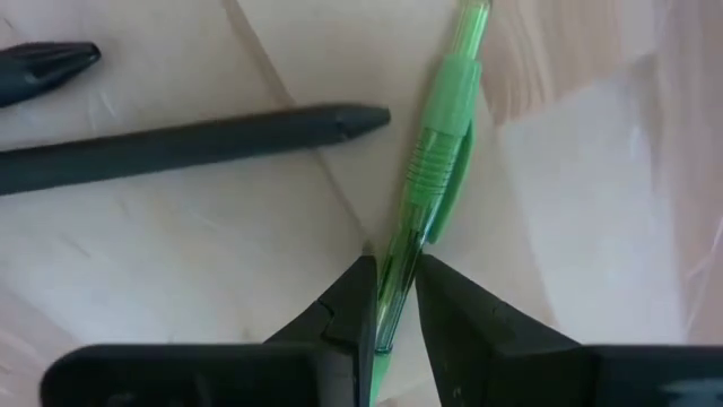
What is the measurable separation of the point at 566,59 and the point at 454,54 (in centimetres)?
3.0

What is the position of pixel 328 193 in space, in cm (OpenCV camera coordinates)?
(-0.9, -0.3, 9.7)

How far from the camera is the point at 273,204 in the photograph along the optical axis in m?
0.10

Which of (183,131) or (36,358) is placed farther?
(36,358)

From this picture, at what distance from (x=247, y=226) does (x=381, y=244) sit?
3.7 centimetres

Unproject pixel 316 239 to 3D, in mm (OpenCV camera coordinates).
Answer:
(-13, 9, 102)

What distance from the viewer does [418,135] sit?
0.09 m

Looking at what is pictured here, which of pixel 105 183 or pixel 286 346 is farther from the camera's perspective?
pixel 105 183

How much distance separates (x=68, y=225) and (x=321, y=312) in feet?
0.24

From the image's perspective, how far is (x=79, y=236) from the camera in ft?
0.31

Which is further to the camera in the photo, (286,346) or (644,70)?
(644,70)

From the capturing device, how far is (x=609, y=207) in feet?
0.36

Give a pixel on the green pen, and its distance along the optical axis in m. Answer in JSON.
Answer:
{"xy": [435, 170], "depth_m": 0.093}

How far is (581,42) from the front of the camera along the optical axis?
90mm

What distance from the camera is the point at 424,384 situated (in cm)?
12.9

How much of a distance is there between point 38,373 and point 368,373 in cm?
10.2

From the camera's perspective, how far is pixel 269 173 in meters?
0.09

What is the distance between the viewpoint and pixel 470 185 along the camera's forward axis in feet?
0.33
